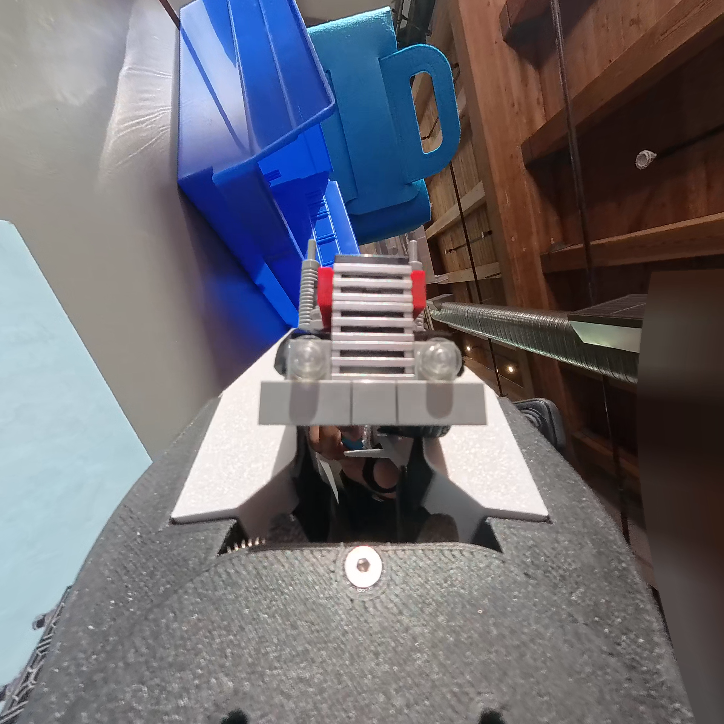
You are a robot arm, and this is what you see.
> Is it pixel (302, 434) or the teal felt bag seen at (376, 117) that's farther from the camera? Use a full sentence.
Of pixel (302, 434) and the teal felt bag seen at (376, 117), the more remote from the camera is the teal felt bag seen at (376, 117).
> Say the depth of pixel (238, 513). Use a full sentence.
The camera is separated from pixel (238, 513) by 62 millimetres.
> Between pixel (102, 436) and pixel (404, 404), which is at greater depth? Use a full sentence.
Looking at pixel (102, 436) and pixel (404, 404), the one further back is pixel (102, 436).
> distance pixel (102, 436) and the small lego truck seen at (372, 333)
Use a full sentence.
Measured point to point, pixel (102, 436) and the small lego truck seen at (372, 333) are 83 millimetres apart.
> At what distance from the camera does pixel (15, 489) appear? Use a full sentence.
The distance from the camera to pixel (15, 489) is 65 millimetres.
> Next, the distance between pixel (238, 513) and the teal felt bag seen at (376, 117). Reply in plain English.
Straight-line distance, pixel (238, 513) to the teal felt bag seen at (376, 117): 612 millimetres.
